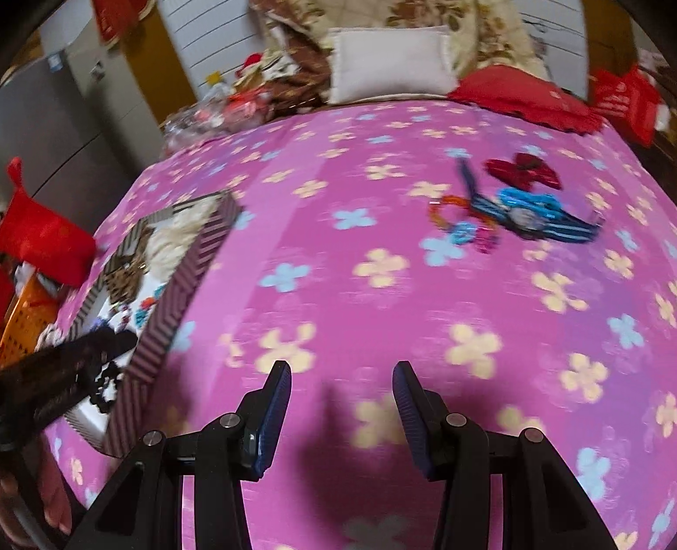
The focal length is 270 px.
### Compute the depth of pixel (x=512, y=208) in camera coordinates. (in metres) Round it. Tell me briefly.
Looks like 0.22 metres.

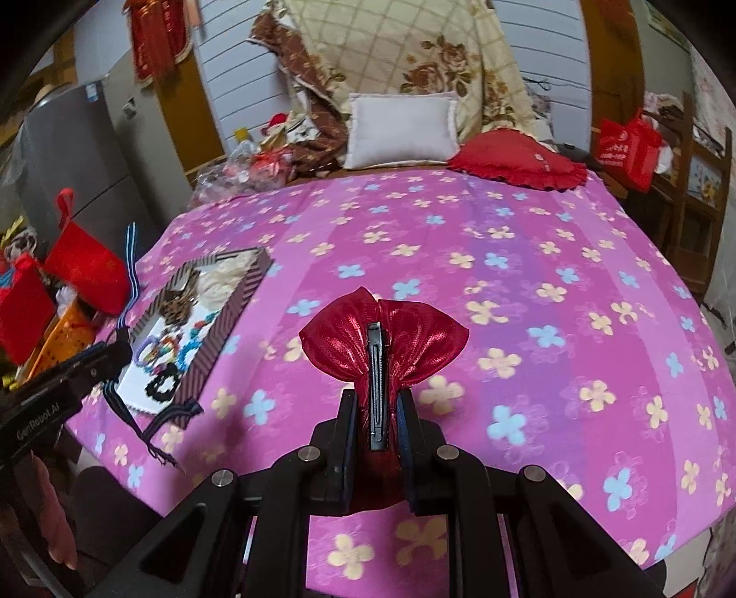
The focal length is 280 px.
### Compute the depth of pixel (x=169, y=305) in camera coordinates. (in metres) Round it. Tell me briefly.
Looks like 0.38 metres.

